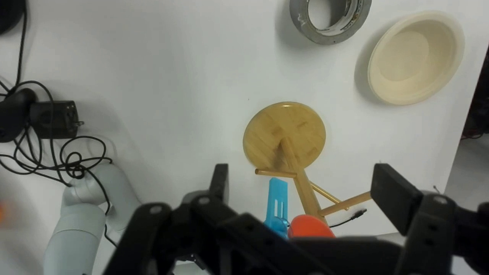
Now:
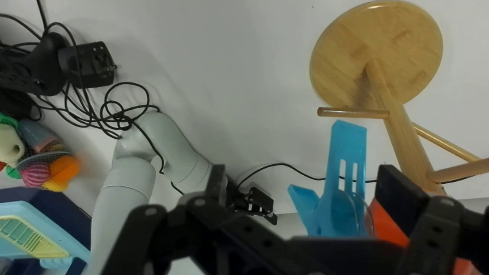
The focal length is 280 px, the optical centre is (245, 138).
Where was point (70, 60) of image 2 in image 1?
[42, 114]
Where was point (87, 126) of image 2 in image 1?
[29, 173]
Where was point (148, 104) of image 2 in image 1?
[103, 156]
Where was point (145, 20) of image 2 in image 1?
[119, 90]
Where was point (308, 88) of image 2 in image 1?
[241, 153]
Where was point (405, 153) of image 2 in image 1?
[306, 200]
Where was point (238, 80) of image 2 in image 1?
[188, 142]
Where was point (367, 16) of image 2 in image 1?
[282, 110]
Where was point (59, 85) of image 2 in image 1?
[17, 133]
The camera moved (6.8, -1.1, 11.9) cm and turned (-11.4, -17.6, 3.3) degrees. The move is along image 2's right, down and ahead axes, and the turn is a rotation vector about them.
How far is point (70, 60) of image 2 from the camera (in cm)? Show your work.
Same point in image 1: (42, 114)
Lens distortion: small
Without the rotation = (42, 114) rotated by (11.4, 17.6, -3.3) degrees = (146, 72)
Parallax in x = 146 - 70 = 76 px
Pixels from centre = 146 - 245 = -99 px
Depth = (focal length * move right - pixels from centre * move ahead) / parallax = (280 * 6.8 - (-99) * 11.9) / 76 = (1904 - (-1178.1)) / 76 = 3082.1 / 76 = 40.6 cm
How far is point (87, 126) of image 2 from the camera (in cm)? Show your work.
Same point in image 1: (29, 173)
Lens distortion: small
Without the rotation = (29, 173) rotated by (11.4, 17.6, -3.3) degrees = (144, 124)
Parallax in x = 144 - 87 = 57 px
Pixels from centre = 144 - 245 = -101 px
Depth = (focal length * move right - pixels from centre * move ahead) / parallax = (280 * 6.8 - (-101) * 11.9) / 57 = (1904 - (-1201.9)) / 57 = 3105.9 / 57 = 54.5 cm
